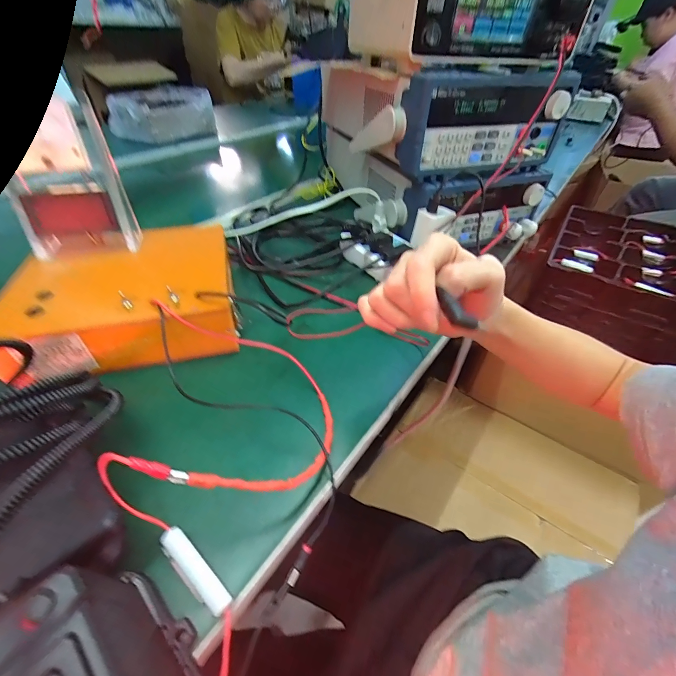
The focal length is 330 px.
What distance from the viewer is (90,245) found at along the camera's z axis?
380 millimetres

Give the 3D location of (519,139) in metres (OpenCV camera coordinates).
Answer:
(0.228, -0.249, 0.416)

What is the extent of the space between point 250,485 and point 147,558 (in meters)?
0.09

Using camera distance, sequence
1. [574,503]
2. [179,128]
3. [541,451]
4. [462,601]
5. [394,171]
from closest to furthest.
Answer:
[462,601] < [394,171] < [574,503] < [541,451] < [179,128]

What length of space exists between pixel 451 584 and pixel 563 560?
0.12 m

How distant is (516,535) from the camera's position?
66.1 centimetres

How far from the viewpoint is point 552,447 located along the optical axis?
811 millimetres

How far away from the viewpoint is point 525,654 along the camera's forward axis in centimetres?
25.3

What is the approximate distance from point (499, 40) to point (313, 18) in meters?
1.27

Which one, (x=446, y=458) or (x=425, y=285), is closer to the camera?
(x=425, y=285)

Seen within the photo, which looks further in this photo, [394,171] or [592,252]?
[592,252]

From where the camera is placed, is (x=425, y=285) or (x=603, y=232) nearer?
(x=425, y=285)

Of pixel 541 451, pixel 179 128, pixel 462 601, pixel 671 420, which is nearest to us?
pixel 671 420

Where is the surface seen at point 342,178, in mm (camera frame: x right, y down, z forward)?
(10, -341, 711)

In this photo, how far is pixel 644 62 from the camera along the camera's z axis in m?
1.67

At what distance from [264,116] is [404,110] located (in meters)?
1.28

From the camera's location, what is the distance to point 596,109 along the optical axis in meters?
1.15

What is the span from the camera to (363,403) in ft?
1.10

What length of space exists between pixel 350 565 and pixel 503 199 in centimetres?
53.8

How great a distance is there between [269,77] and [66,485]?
5.757 feet

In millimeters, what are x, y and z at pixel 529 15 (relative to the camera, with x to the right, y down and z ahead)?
(208, -349, 359)

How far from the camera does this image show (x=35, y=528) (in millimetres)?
179

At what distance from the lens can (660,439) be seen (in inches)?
9.91
